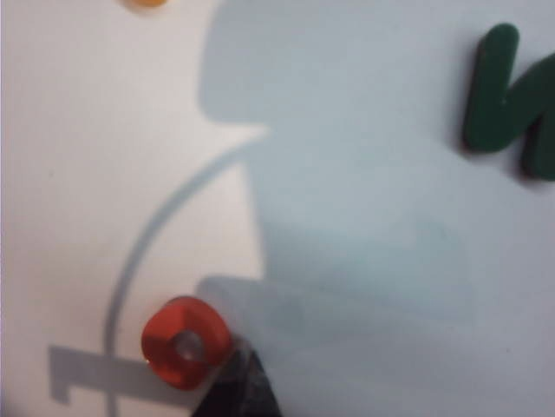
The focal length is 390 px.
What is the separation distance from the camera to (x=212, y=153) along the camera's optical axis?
9.9 centimetres

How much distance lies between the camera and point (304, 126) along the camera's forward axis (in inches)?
3.65

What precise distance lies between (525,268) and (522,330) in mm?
14

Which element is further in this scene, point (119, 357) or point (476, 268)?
point (119, 357)

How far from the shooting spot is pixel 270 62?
92mm

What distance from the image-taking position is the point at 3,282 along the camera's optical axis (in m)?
0.122

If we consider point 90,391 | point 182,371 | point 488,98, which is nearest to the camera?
point 488,98

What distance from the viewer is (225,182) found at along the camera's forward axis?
3.93 inches

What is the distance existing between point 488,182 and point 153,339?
3.45 inches

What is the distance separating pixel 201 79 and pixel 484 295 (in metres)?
0.083

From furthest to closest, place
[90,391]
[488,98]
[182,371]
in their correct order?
1. [90,391]
2. [182,371]
3. [488,98]

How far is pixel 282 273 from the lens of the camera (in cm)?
10.0

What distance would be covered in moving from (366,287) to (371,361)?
0.019 meters

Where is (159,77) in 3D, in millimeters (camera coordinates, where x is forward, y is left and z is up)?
(99, 31, 32)

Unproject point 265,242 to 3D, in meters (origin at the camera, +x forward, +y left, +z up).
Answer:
(0.100, 0.004, -0.009)

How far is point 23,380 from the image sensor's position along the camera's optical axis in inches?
4.98

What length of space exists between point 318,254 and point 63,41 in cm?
8.7

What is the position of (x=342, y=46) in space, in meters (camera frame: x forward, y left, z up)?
(0.088, -0.013, 0.036)

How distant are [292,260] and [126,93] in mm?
61

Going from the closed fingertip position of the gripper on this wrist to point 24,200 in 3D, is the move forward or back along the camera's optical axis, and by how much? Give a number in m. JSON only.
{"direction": "forward", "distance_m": 0.019}

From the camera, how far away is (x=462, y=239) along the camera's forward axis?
8.8cm

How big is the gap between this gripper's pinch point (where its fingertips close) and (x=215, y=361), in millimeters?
8

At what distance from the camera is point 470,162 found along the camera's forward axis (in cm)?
8.6

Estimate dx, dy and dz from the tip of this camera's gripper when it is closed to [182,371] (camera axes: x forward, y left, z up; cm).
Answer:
(0.4, 1.6, -0.4)

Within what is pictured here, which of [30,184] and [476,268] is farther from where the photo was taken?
[30,184]

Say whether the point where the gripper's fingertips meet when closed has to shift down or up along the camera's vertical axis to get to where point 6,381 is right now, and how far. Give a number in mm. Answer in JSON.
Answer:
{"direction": "down", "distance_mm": 20}

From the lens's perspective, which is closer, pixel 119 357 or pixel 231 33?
pixel 231 33
